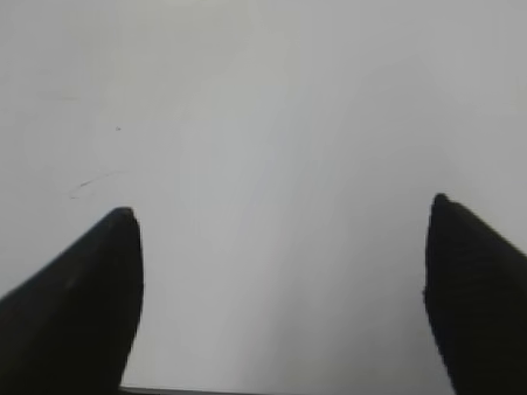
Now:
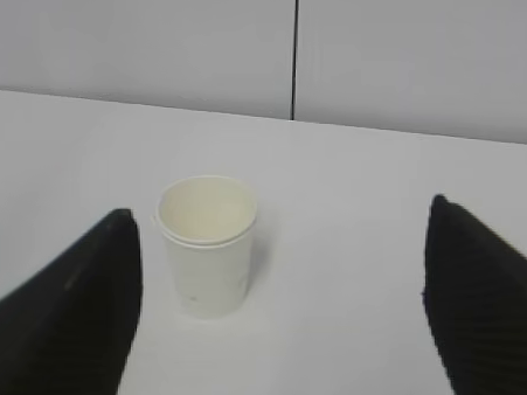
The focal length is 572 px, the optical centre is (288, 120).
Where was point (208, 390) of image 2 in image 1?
[196, 47]
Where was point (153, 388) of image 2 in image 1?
[148, 50]
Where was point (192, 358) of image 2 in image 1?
[178, 25]
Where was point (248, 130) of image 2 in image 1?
out of view
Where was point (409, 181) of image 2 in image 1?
out of view
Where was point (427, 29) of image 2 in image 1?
out of view
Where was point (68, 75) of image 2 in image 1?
out of view
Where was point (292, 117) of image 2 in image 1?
out of view
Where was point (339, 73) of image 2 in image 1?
out of view
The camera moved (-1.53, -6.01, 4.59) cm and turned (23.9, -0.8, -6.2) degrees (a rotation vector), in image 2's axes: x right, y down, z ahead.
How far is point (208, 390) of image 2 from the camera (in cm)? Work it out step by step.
In image 1: (196, 47)
Lens distortion: small
With the camera's turn undone = (196, 47) rotated by (-23.9, 0.8, 6.2) degrees = (197, 281)
Shift in y = 281 - 390 = -109 px
Pixels from centre = 281 - 120 = 161 px
Depth = (focal length · move down - pixels from centre · move ahead) / shift = (572 · (-6.01) - 161 · 4.59) / (-109) = (-3437.72 - 738.99) / (-109) = -4176.71 / (-109) = 38.3 cm
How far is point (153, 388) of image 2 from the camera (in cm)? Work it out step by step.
In image 1: (148, 50)
Lens distortion: small
With the camera's turn undone = (148, 50) rotated by (-23.9, 0.8, 6.2) degrees = (148, 278)
Shift in y = 278 - 388 = -110 px
Pixels from centre = 278 - 120 = 158 px
Depth = (focal length · move down - pixels from centre · move ahead) / shift = (572 · (-6.01) - 158 · 4.59) / (-110) = (-3437.72 - 725.22) / (-110) = -4162.94 / (-110) = 37.8 cm
